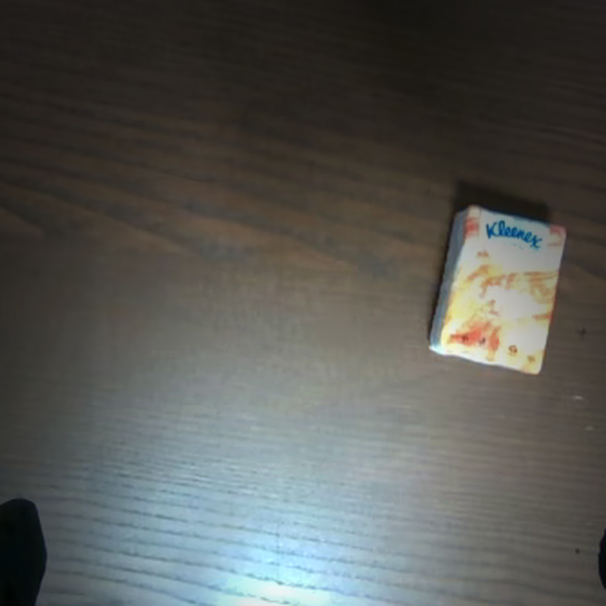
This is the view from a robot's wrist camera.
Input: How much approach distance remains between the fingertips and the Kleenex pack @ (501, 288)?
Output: Roughly 19.4 centimetres
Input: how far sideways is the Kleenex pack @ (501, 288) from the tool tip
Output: 8.8 centimetres to the right
